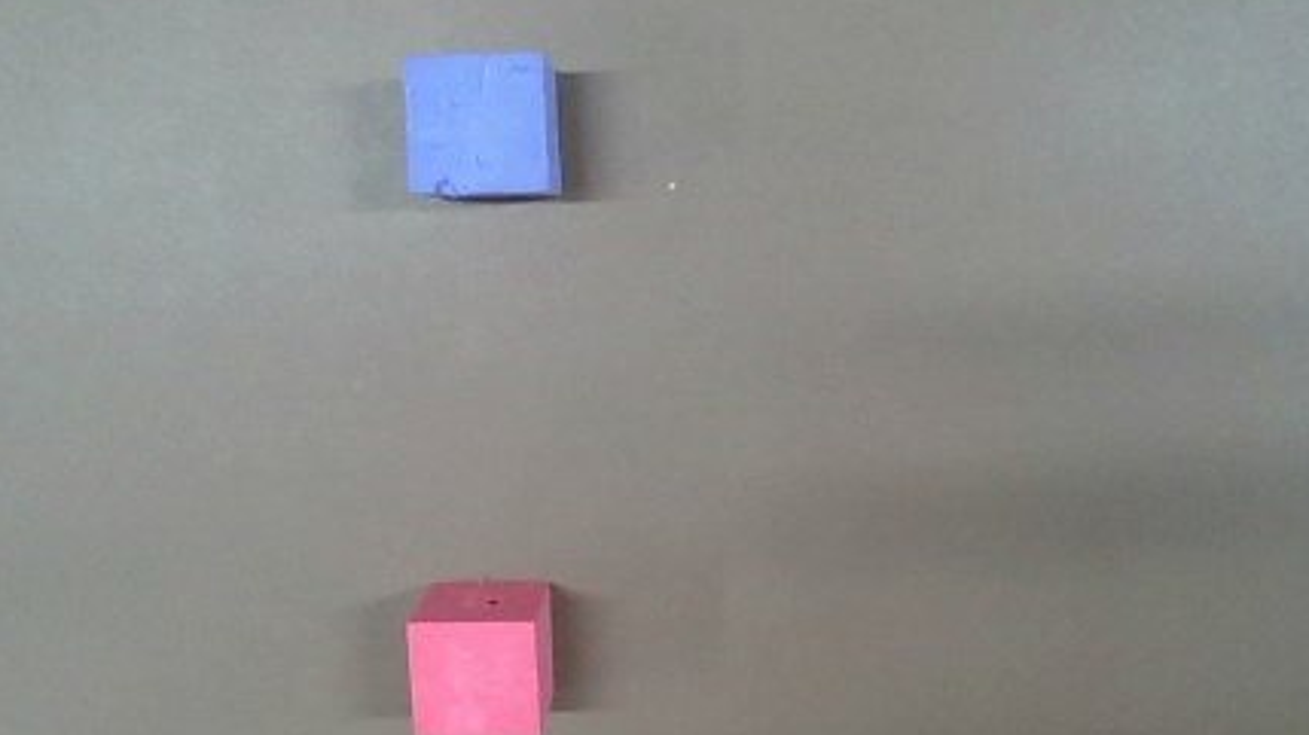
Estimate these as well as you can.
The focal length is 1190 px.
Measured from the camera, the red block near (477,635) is 544 mm away.
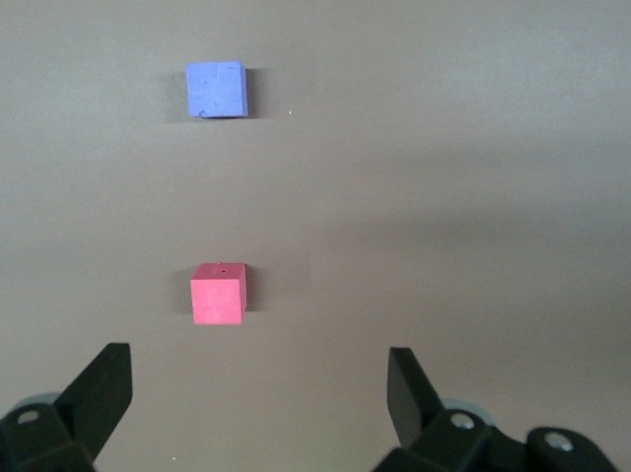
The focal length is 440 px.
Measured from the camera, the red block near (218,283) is 528 mm away.
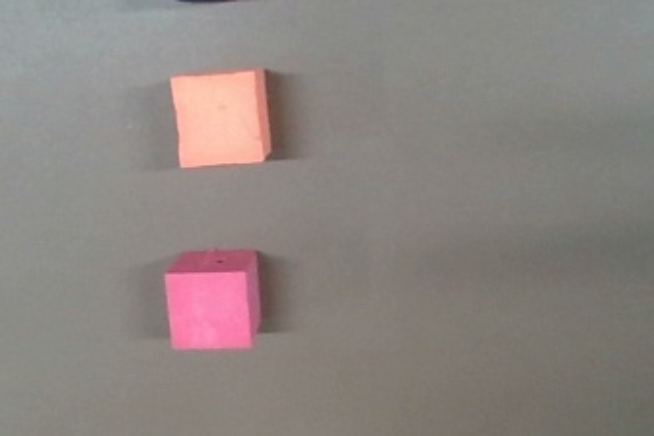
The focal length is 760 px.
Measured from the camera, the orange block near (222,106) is 517 mm away.
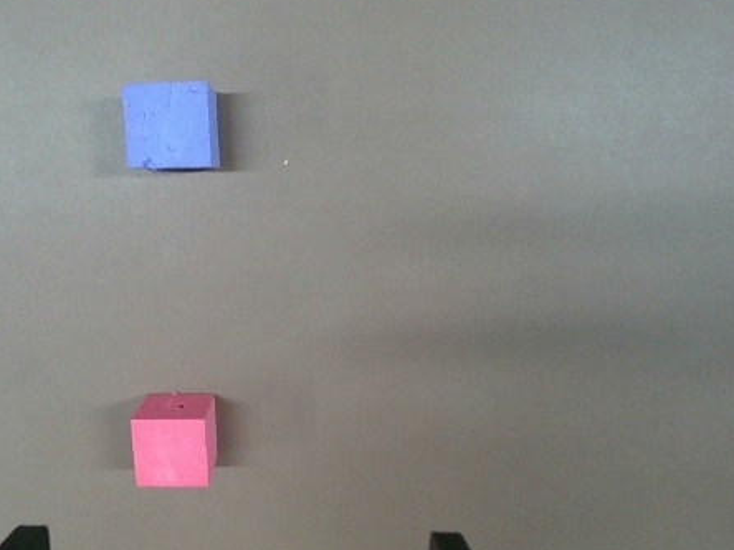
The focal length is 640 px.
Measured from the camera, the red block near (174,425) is 508 mm away.
